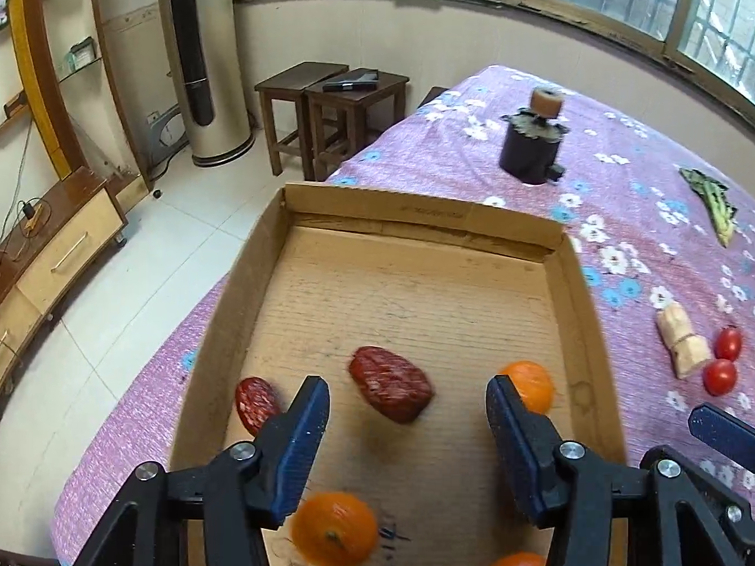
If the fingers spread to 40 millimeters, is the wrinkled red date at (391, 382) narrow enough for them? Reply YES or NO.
YES
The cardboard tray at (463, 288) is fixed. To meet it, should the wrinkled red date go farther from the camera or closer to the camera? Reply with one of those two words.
farther
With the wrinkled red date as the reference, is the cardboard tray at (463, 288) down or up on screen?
up
